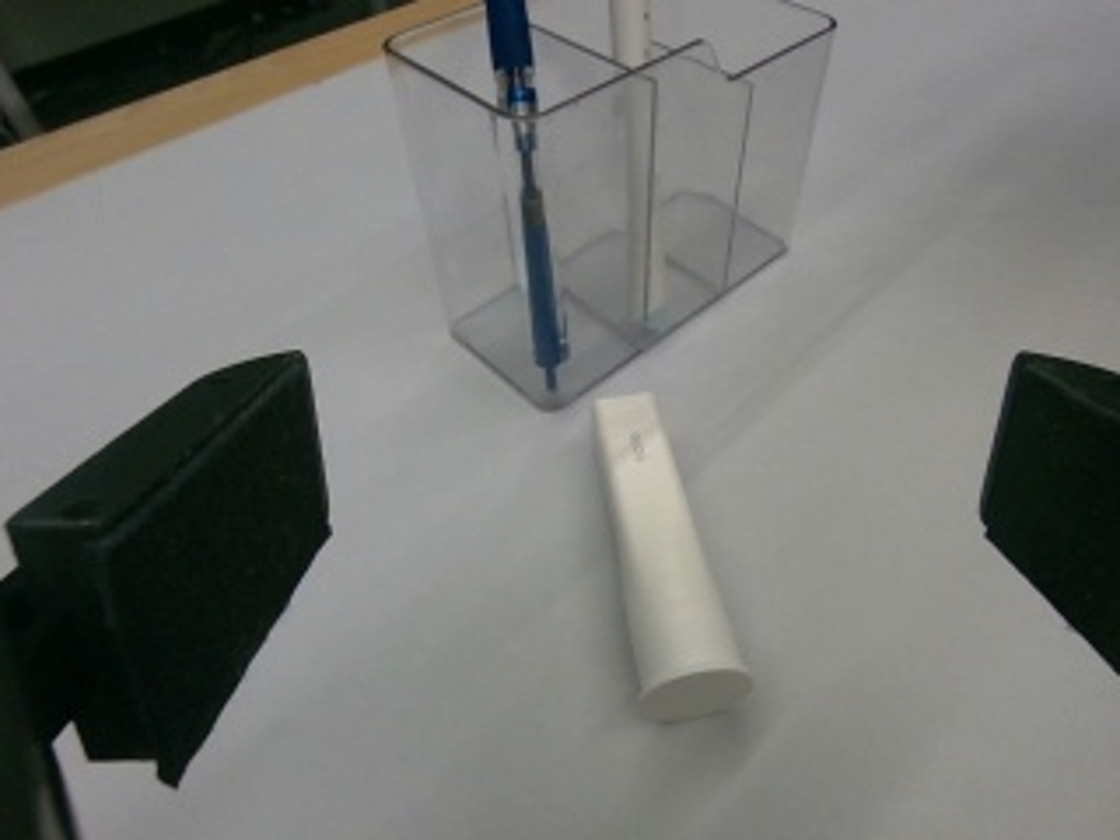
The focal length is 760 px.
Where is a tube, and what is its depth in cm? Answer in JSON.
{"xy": [666, 558], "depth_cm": 18.6}
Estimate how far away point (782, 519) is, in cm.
21.9
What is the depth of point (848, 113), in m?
0.366
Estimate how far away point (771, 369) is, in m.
0.259
